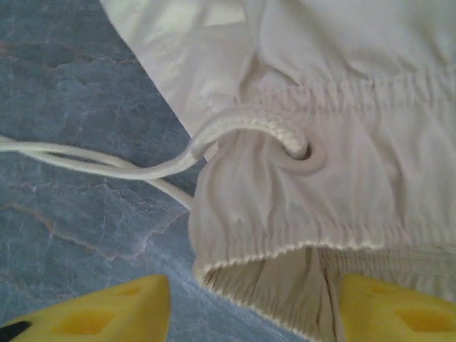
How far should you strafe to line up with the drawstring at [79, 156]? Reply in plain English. The side-to-side move that centers the gripper on the drawstring at [79, 156] is 4.2 inches to the left.
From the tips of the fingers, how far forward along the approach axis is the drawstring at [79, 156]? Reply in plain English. The drawstring at [79, 156] lies ahead of the gripper tips, along the gripper axis, by 4.0 inches.
